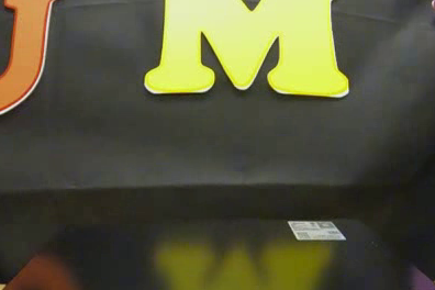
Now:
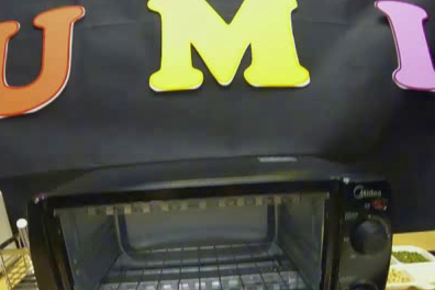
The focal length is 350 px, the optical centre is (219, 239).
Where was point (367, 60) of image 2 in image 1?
[417, 71]
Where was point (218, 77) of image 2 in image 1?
[233, 78]
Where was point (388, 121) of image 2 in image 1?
[434, 148]
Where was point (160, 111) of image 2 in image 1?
[157, 121]
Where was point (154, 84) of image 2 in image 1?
[150, 83]
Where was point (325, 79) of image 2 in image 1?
[367, 90]
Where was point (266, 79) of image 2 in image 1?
[294, 85]
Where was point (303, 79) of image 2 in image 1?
[341, 88]
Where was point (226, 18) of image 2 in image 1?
[249, 2]
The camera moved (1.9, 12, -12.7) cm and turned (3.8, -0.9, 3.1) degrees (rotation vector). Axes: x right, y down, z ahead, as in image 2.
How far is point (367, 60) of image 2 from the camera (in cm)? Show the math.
In image 1: (417, 71)
Lens distortion: too large to triangulate
Depth ~ 62.2 cm
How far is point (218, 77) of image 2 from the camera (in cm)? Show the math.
In image 1: (233, 78)
Lens distortion: too large to triangulate
Depth ~ 63.5 cm
